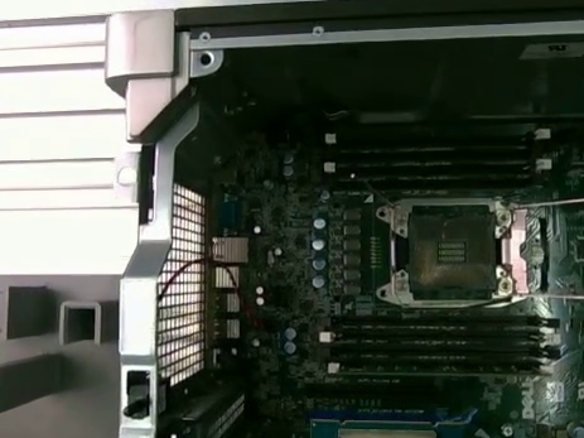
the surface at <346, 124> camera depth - 34.8 cm
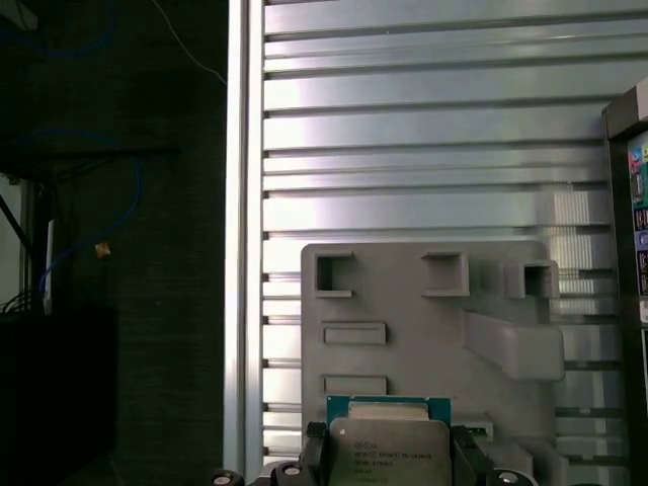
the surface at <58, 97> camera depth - 139.5 cm
